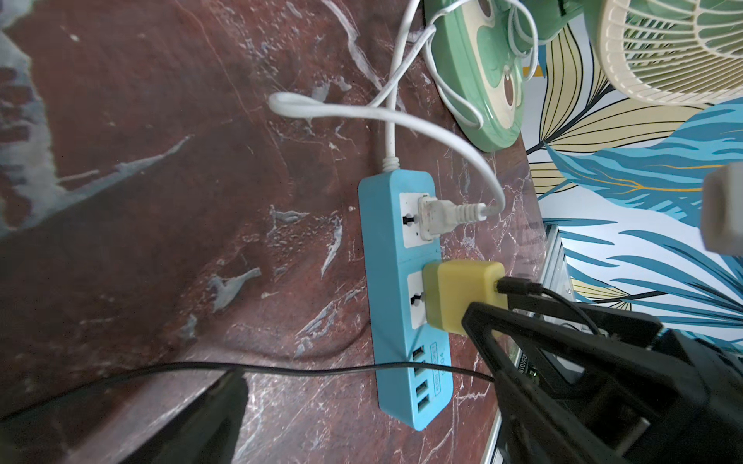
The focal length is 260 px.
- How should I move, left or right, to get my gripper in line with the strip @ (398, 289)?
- right
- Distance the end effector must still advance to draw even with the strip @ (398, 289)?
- 6.7 cm
